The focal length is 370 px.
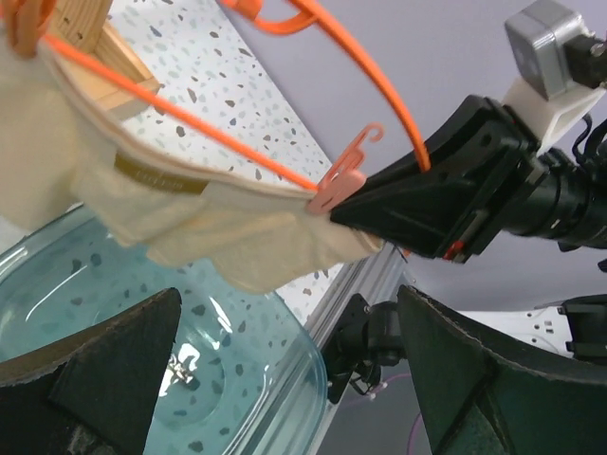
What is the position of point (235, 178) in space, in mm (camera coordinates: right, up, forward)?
(-48, 34, 240)

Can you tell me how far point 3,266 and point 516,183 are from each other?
18.01 inches

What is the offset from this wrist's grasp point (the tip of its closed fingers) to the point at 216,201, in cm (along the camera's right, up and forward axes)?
(-5.6, 4.5, 10.7)

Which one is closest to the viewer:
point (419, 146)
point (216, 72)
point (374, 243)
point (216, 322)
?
point (419, 146)

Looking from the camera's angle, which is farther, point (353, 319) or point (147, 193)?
point (353, 319)

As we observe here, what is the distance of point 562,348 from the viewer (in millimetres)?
452

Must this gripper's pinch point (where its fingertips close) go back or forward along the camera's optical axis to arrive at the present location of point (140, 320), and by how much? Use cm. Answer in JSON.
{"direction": "back", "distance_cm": 3.6}

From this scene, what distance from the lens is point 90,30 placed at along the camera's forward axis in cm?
46.7

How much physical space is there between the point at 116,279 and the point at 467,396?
43.9 cm

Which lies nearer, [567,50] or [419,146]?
[567,50]

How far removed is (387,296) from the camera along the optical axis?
0.771 metres

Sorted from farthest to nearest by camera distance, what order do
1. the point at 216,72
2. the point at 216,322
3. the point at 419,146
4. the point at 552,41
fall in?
the point at 216,72 > the point at 216,322 > the point at 419,146 > the point at 552,41

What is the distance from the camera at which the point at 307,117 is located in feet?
2.554

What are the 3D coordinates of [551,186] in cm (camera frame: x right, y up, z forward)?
(15.6, 2.9, 23.7)

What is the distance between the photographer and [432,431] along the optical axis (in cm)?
11.0

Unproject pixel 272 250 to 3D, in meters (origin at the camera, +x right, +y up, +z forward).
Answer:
(-0.030, -0.016, 0.301)

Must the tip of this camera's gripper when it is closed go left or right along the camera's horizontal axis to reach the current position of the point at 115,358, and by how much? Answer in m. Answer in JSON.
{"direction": "left", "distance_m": 0.043}

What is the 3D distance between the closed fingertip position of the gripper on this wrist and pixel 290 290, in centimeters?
46.7

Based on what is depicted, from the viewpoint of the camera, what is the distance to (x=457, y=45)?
584 millimetres

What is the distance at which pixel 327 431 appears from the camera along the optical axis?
557mm

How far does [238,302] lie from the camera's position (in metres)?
0.535

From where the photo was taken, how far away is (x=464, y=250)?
0.839ft

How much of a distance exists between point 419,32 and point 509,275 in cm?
50.0

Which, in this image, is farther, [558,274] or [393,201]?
[558,274]

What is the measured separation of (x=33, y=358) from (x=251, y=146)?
1.991ft

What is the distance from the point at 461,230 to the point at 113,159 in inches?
8.89
